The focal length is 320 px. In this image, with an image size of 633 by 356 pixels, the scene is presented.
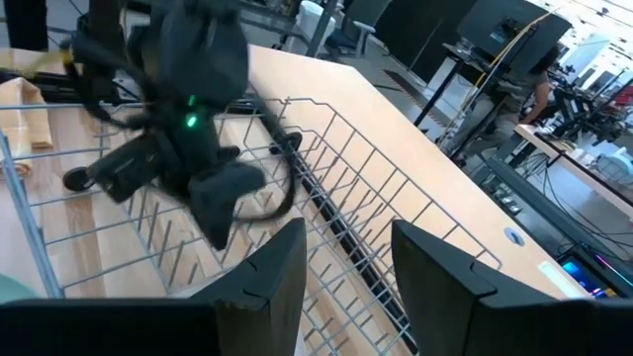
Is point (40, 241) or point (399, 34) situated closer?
point (40, 241)

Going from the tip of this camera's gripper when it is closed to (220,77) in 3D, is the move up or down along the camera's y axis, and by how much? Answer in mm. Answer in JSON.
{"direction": "up", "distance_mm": 92}

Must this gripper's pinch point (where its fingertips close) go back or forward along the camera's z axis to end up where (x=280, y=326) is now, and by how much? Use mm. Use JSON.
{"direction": "back", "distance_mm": 43}

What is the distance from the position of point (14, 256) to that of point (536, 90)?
3.063 metres

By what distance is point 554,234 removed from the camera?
223.0cm

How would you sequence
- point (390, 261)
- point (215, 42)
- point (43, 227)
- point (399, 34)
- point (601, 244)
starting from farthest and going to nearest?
point (399, 34) → point (601, 244) → point (390, 261) → point (43, 227) → point (215, 42)

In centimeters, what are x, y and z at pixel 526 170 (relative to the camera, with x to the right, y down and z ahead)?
(173.8, -7.0, 268.3)

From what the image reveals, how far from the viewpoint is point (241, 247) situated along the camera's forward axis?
0.553 metres

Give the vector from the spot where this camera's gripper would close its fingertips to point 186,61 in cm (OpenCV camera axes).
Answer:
(-10.4, -9.9, 11.0)

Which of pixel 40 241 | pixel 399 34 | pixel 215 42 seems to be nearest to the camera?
pixel 215 42

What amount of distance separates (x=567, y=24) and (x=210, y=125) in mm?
2791

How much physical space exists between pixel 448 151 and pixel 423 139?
178.0cm

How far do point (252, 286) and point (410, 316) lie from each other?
0.049 meters

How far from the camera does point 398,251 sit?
9.6cm

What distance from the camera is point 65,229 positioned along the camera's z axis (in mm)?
446

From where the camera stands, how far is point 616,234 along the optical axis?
2.259m

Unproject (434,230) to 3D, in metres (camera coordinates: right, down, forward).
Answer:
(0.306, 0.140, 0.861)

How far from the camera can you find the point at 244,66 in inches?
9.61

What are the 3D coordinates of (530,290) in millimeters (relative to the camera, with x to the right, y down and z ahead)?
(40, 21, 61)

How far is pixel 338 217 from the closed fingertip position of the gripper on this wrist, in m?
0.582

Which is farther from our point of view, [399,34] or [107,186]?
[399,34]

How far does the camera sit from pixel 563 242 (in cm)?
216.6

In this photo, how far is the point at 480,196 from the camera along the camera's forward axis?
1169 mm

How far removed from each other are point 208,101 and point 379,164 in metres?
0.800

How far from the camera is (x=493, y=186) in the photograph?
8.454 feet

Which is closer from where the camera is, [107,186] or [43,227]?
[107,186]

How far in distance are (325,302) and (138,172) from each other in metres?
0.389
